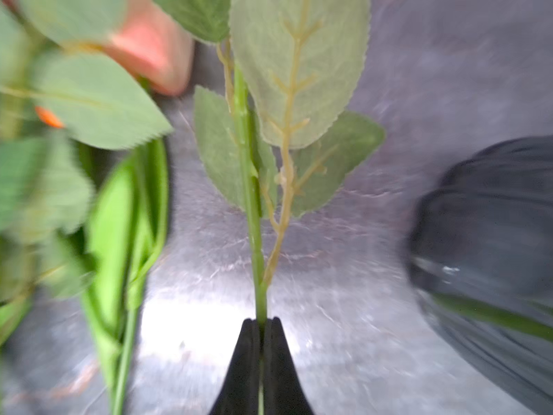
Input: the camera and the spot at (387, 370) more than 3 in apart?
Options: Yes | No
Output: Yes
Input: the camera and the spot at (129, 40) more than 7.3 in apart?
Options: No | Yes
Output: No
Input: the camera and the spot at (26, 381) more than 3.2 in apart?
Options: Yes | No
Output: Yes
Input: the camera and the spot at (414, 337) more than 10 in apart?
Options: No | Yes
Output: No
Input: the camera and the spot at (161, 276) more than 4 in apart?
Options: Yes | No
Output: Yes
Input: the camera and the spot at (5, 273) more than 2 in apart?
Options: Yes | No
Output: Yes
